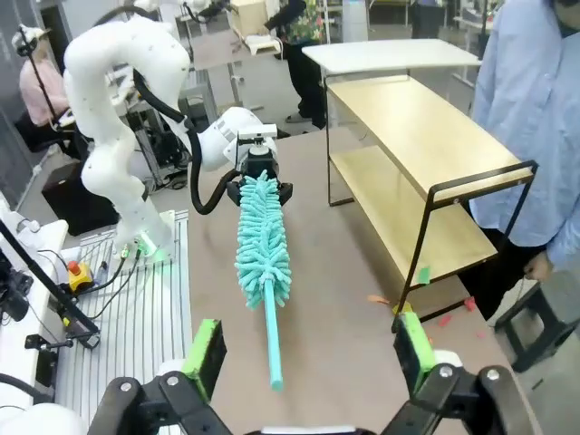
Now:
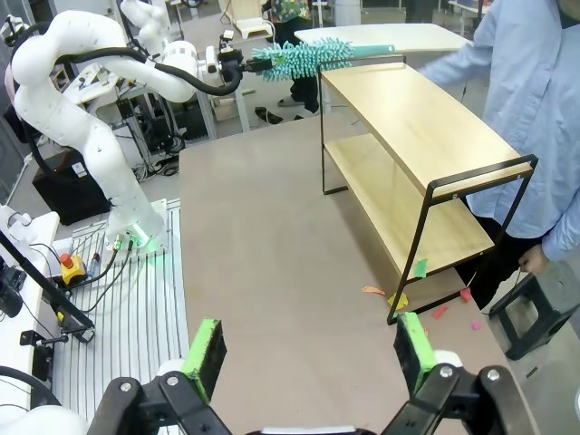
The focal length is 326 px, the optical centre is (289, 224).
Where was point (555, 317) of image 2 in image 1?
[560, 328]
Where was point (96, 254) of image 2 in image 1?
[104, 262]
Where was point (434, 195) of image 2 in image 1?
[435, 199]
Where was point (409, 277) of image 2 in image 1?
[412, 284]
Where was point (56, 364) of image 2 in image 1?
[60, 369]
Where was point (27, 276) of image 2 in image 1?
[34, 281]
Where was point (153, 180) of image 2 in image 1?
[162, 193]
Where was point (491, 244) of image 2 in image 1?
[494, 251]
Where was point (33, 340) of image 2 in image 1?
[37, 344]
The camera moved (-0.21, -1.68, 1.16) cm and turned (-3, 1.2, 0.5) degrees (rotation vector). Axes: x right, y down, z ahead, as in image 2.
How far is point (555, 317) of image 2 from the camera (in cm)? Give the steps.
Match in image 1: (560, 328)
Lens distortion: too large to triangulate
Depth ≈ 93.3 cm
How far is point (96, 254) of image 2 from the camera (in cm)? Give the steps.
Match in image 1: (104, 262)
Lens distortion: too large to triangulate
Depth ≈ 97.1 cm
